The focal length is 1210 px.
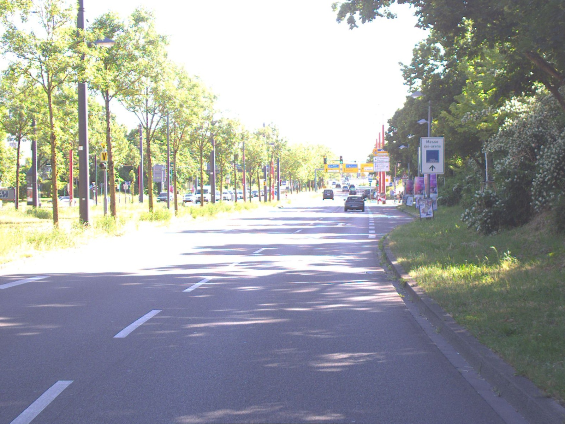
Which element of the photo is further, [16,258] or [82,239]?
[82,239]

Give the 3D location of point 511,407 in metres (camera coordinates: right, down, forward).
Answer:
(1.66, 1.41, 8.80)

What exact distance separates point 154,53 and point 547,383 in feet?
115

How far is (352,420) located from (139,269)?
1600 cm

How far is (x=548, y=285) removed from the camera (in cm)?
1657

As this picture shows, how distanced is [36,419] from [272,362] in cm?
338

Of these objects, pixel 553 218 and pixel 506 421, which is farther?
pixel 553 218

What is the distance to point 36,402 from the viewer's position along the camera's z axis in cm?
887

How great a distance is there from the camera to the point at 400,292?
1890cm

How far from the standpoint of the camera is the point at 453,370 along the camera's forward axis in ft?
34.7

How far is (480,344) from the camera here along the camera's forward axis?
11329mm

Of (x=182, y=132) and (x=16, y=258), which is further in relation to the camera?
(x=182, y=132)

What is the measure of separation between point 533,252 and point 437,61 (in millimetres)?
33133

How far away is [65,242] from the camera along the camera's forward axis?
2885 centimetres

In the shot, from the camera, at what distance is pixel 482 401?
9003mm

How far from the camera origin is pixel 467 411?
8594 millimetres

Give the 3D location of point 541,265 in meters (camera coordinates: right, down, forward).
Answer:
(4.45, 0.91, 20.80)

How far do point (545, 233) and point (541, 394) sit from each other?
19480 mm

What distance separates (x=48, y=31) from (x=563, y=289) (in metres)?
21.7

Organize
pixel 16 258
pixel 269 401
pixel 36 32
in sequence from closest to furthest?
pixel 269 401, pixel 16 258, pixel 36 32

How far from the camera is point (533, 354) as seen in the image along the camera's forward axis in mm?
10220

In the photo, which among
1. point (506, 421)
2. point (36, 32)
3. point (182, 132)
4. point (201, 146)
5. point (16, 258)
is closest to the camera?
point (506, 421)

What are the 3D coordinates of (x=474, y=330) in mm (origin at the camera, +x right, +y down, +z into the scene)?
(1962, 1209, 12419)
